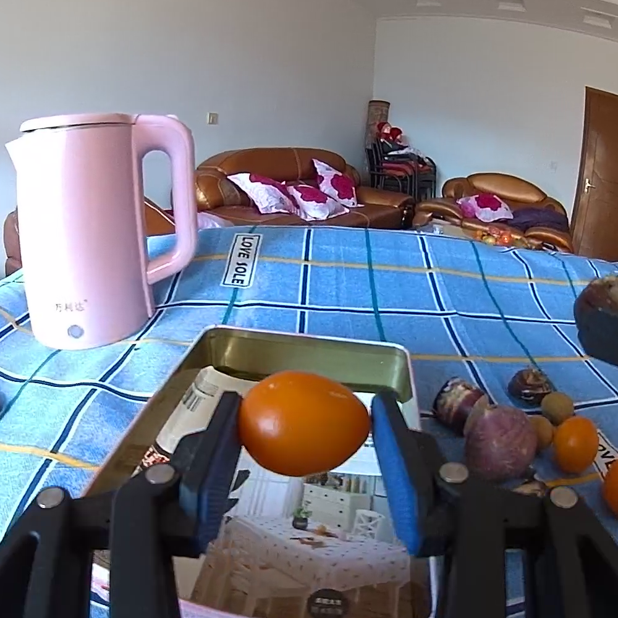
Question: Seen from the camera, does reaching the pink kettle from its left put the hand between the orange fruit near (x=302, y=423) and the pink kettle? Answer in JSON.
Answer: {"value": "no"}

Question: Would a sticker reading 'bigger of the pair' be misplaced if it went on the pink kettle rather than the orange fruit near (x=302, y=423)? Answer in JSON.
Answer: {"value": "no"}

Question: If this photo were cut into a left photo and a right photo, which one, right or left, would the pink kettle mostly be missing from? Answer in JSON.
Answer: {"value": "right"}

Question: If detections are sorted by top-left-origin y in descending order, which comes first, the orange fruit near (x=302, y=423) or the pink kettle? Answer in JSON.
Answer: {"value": "the orange fruit"}

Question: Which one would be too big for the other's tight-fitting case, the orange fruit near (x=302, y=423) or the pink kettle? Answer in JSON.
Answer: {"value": "the pink kettle"}

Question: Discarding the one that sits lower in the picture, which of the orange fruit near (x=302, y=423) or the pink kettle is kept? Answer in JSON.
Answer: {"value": "the pink kettle"}

